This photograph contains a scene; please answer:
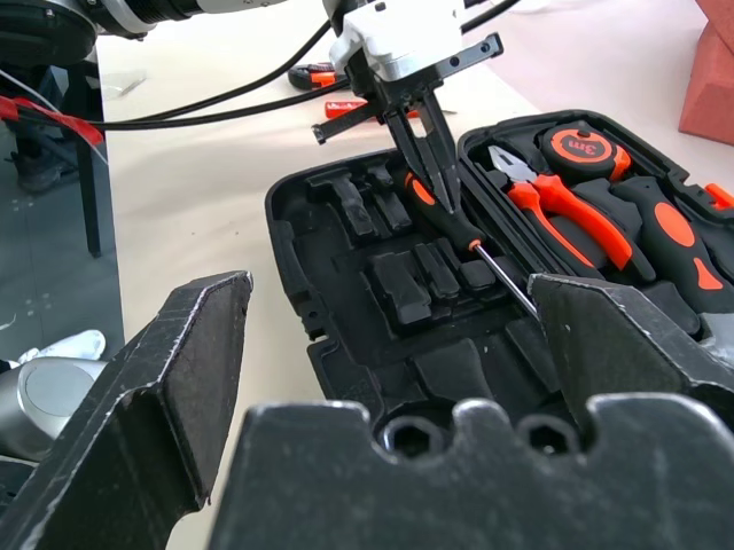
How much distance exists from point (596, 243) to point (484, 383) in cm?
13.3

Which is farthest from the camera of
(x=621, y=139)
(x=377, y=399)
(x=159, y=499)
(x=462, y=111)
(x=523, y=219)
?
(x=462, y=111)

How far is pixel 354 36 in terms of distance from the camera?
22.9 cm

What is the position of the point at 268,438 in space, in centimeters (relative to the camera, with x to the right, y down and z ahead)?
(-1.0, 1.7, 4.6)

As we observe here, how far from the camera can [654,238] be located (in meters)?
0.282

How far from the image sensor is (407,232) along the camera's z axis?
307 millimetres

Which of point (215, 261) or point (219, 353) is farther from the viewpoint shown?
point (215, 261)

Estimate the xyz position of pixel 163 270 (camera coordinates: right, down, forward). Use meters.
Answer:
(-0.134, 0.000, 0.303)

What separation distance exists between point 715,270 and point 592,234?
0.069 metres

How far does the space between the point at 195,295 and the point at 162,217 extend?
0.955 feet

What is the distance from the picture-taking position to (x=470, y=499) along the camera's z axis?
0.132 feet

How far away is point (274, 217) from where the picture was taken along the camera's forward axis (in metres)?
0.295

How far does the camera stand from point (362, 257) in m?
0.296

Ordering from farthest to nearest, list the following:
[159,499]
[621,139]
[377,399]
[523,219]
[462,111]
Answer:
[462,111], [621,139], [523,219], [377,399], [159,499]

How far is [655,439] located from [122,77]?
554mm

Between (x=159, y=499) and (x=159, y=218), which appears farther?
(x=159, y=218)

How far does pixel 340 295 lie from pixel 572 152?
0.205 meters

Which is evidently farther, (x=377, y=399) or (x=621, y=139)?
(x=621, y=139)

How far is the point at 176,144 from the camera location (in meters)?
0.390

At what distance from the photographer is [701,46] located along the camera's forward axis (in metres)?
0.461

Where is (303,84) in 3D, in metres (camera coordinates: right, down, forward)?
(-0.057, -0.177, 0.431)

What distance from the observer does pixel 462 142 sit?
1.127ft
